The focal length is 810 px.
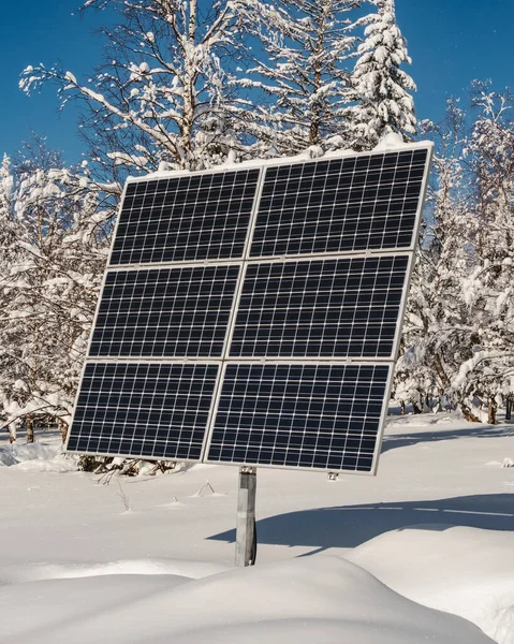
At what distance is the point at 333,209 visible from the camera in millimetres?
9375

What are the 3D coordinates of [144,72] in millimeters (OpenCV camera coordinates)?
(-2692, -5960, 19297)

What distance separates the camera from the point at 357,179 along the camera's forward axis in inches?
371

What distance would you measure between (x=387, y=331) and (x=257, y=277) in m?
1.78

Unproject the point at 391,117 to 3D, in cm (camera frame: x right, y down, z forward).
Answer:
(477, -727, 2873)

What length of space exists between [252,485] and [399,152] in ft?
13.7

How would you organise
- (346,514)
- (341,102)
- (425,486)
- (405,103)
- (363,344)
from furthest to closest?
(405,103), (341,102), (425,486), (346,514), (363,344)

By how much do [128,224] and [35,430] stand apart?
40495 mm

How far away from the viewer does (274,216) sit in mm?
9695

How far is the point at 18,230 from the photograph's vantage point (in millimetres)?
24875

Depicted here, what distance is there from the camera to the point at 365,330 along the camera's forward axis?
8602 mm

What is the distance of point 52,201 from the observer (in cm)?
1950

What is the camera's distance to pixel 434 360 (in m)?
31.3

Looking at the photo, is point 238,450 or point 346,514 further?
point 346,514

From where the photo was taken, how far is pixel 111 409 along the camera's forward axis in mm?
9688

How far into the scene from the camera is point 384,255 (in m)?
8.87

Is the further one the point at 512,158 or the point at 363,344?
the point at 512,158

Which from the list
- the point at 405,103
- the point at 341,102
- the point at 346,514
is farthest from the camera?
the point at 405,103

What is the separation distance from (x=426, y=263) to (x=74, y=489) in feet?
71.5

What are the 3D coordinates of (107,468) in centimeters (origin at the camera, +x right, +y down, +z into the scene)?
(-373, 366, 2019)

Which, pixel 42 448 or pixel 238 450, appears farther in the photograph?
pixel 42 448

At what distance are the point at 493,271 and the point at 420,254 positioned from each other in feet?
8.99

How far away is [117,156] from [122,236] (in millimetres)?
8869
